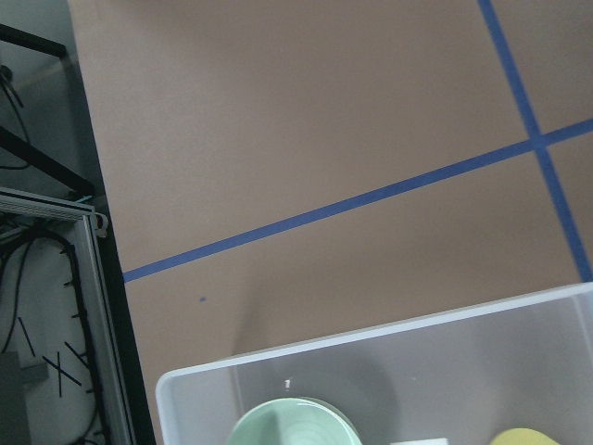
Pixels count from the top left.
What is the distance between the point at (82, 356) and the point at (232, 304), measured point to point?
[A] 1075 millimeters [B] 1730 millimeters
A
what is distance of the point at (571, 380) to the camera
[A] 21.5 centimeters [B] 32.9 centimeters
B
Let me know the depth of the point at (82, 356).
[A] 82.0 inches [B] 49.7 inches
B
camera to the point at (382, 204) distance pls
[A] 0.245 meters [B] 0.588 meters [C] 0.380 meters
C
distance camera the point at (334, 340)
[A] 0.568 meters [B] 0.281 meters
B
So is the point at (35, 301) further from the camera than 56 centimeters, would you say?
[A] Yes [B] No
A
